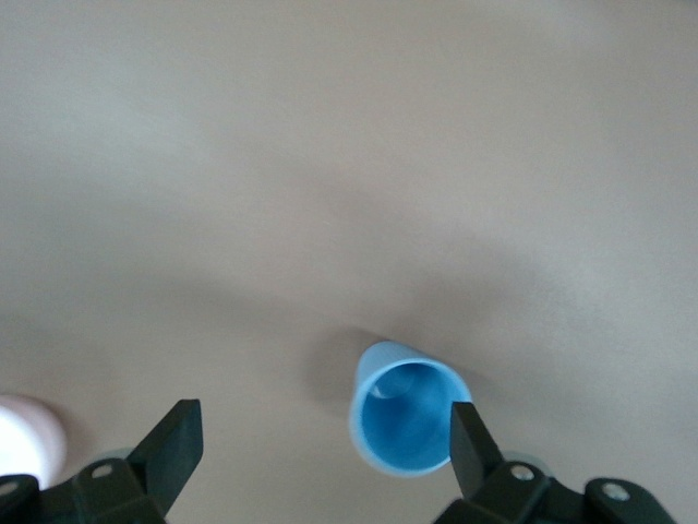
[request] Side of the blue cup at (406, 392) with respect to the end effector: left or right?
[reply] To reach the blue cup at (406, 392), the hand has to go right.
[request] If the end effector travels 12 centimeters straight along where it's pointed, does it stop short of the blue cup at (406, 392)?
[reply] yes
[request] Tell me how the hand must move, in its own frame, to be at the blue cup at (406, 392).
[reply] In the end effector's own frame, reaching the blue cup at (406, 392) takes a move of 5.8 centimeters right, 7.0 centimeters down and 21.1 centimeters forward.
